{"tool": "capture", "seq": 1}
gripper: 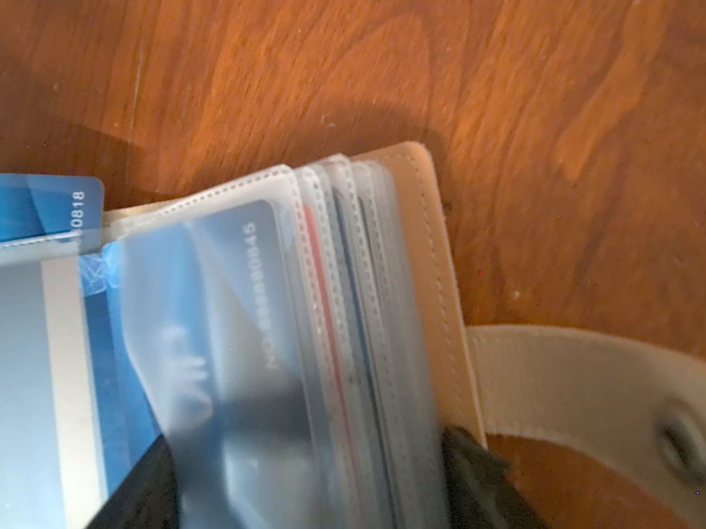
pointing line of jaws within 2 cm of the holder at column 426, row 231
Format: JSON {"estimate": false}
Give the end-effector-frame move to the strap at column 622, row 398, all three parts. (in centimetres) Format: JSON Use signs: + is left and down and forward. {"left_cm": -6.0, "down_cm": -1.9, "forward_cm": -0.1}
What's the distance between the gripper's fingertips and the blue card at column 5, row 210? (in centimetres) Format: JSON {"estimate_cm": 9.0}
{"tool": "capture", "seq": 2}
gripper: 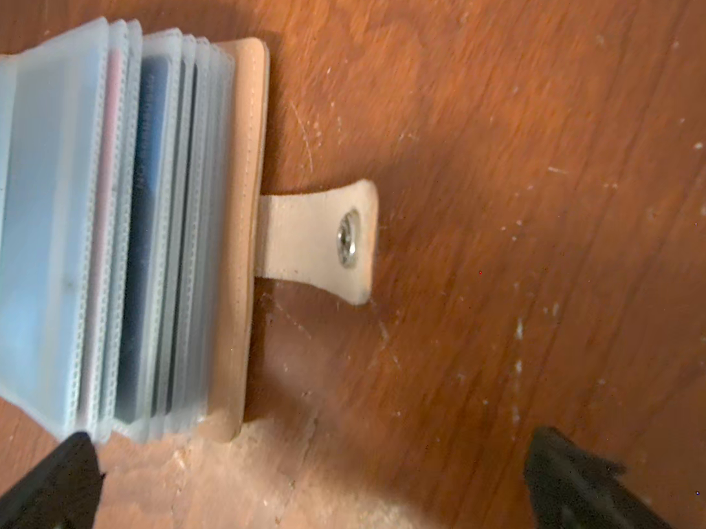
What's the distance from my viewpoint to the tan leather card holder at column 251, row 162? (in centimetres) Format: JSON {"estimate_cm": 12.0}
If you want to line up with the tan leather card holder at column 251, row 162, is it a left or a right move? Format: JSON {"estimate": "left"}
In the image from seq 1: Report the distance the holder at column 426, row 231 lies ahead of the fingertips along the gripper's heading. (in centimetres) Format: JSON {"estimate_cm": 2.1}
